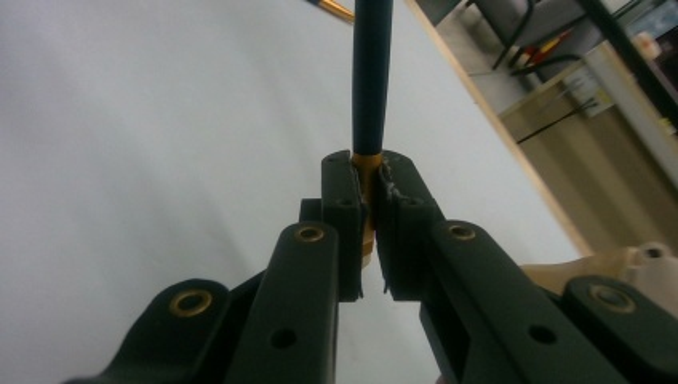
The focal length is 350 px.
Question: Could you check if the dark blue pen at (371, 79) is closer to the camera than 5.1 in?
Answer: Yes

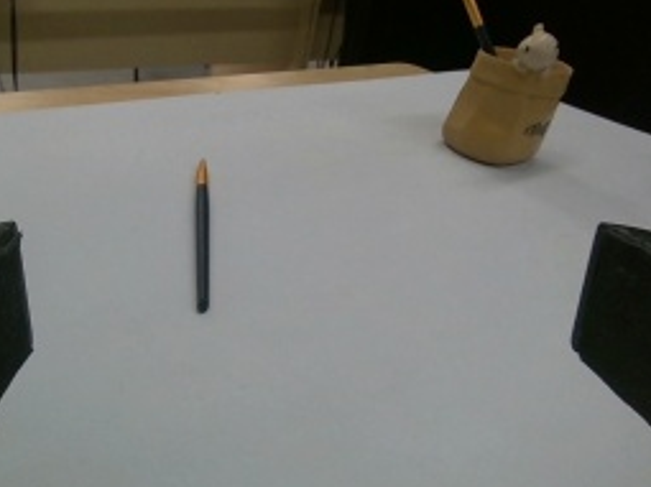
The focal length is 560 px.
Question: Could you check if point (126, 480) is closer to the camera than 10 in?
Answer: Yes

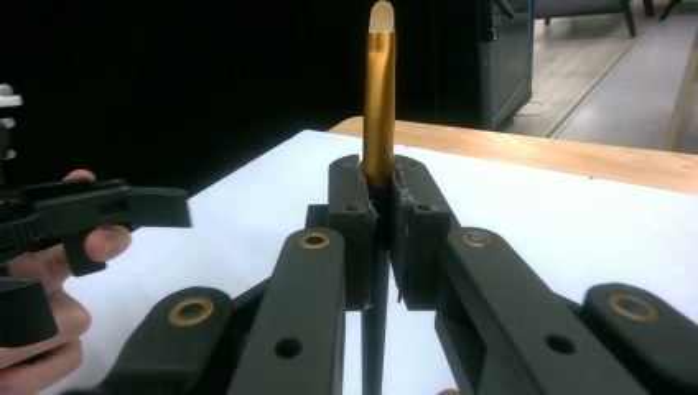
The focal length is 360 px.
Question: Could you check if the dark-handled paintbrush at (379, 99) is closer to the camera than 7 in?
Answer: Yes

